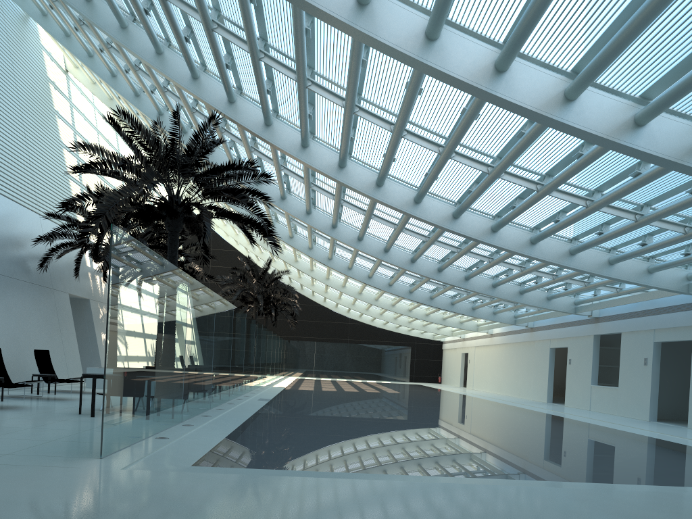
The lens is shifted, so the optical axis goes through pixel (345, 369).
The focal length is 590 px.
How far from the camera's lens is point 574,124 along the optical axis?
24.5 ft

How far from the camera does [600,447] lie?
10502mm

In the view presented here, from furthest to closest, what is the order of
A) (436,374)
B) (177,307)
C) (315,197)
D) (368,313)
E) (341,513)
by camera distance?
(436,374) > (368,313) > (315,197) > (177,307) > (341,513)

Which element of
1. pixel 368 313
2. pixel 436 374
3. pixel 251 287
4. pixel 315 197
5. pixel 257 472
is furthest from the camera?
pixel 436 374

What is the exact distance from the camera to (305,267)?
31.6m

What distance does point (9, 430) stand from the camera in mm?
8460

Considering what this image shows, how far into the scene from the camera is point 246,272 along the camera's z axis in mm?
31939

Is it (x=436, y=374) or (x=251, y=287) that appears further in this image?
(x=436, y=374)

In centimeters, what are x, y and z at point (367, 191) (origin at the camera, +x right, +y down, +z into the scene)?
(50, -407, 1350)

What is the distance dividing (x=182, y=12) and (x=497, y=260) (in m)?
9.64

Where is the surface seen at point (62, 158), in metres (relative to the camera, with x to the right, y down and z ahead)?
(-10.98, -8.16, 22.81)

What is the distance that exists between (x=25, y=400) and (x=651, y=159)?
1305 cm

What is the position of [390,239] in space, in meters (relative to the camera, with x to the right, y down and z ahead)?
(1.36, -3.93, 17.88)

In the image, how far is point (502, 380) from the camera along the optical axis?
99.1 feet

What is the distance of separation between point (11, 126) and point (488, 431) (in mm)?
17732

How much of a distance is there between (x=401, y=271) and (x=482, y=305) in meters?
4.39

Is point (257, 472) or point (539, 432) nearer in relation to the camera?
point (257, 472)

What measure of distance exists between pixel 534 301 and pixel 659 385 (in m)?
4.68

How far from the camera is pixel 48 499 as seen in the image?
476cm

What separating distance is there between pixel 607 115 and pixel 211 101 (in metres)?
9.07

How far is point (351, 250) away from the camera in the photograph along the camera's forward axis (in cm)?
2270

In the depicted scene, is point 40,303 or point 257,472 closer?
point 257,472

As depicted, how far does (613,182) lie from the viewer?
402 inches
